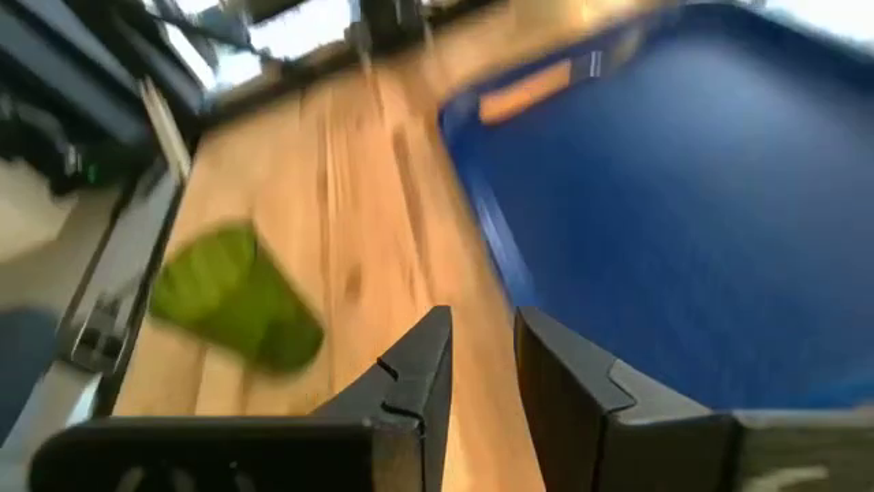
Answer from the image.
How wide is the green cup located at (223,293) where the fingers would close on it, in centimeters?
7.0

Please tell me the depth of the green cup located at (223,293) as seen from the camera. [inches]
11.3

